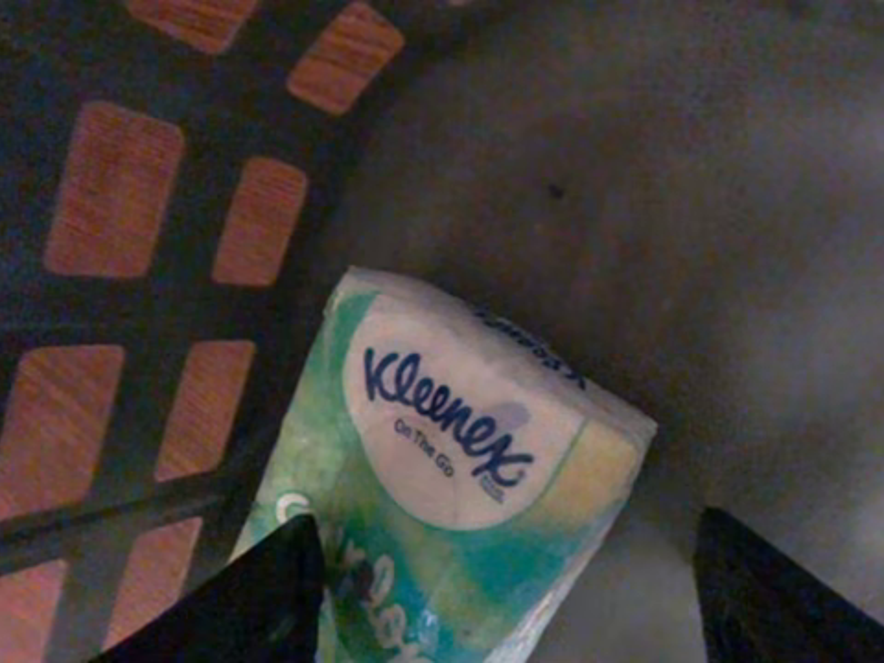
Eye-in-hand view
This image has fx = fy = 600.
Checking alignment with the dark basket at (192, 170): does the arm go left or right? -> Left.
What's the approach distance from the fingertips to the dark basket at (192, 170)? -> 17 mm.
